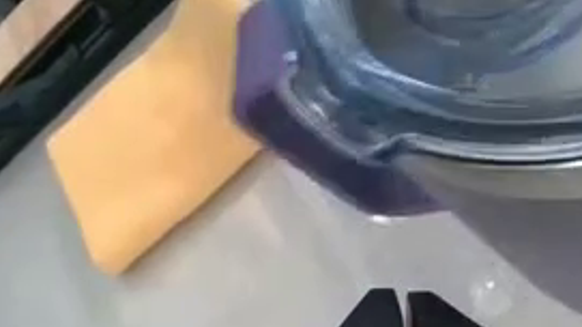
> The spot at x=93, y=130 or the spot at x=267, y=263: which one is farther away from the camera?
spot at x=93, y=130
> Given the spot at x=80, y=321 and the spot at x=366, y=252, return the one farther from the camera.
spot at x=80, y=321
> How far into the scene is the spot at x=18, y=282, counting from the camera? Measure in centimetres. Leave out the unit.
55.6
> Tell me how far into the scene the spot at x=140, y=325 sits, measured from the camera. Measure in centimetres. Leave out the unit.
46.4
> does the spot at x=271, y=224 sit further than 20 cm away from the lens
Yes.
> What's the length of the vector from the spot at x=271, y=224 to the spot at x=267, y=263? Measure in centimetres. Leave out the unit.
2.5
